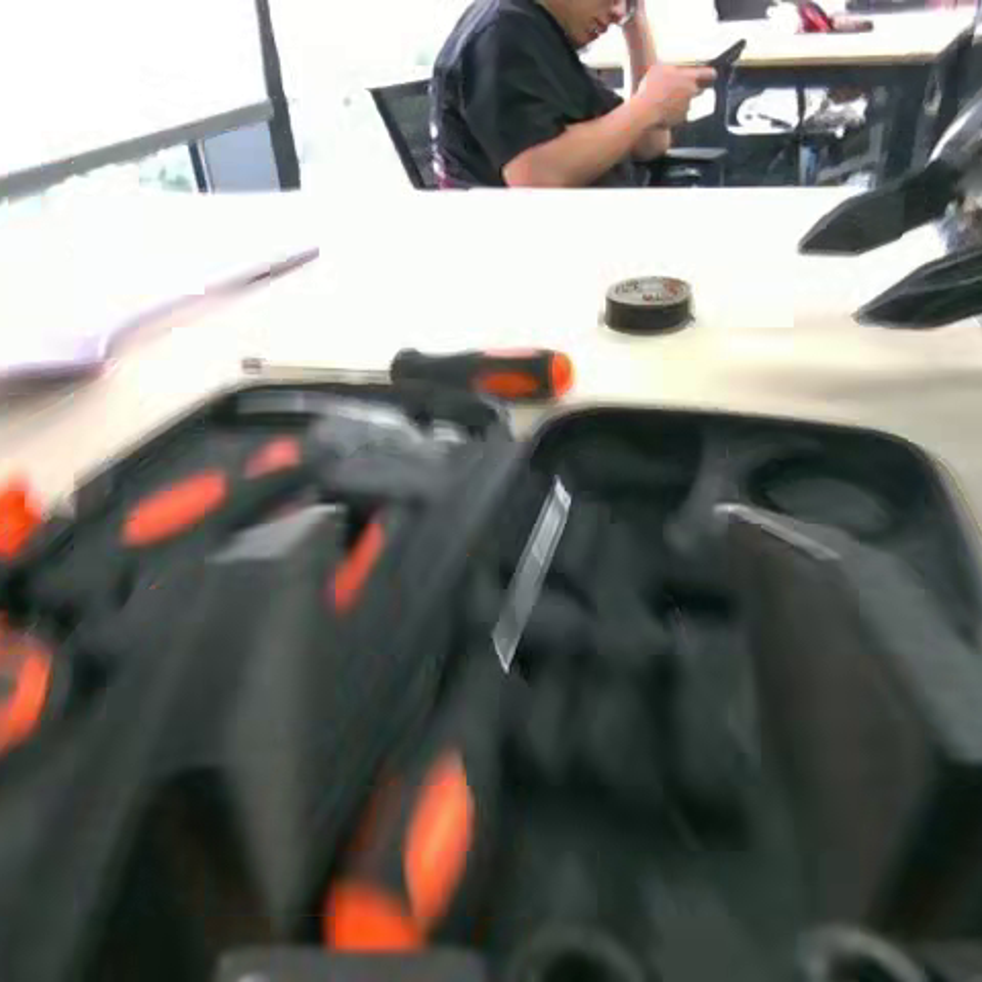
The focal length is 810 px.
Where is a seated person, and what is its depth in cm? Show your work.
Pixel: (557, 84)
Opposite edges: (430, 94), (694, 94)
Span in pixels = 694 - 430 = 264 px
True span ≈ 37.4 cm
Distance = focal length · true span / span in pixels = 810 · 37.4 / 264 = 114.8 cm
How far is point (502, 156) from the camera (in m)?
1.13
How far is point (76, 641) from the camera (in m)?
0.23
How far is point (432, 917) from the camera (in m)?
0.15
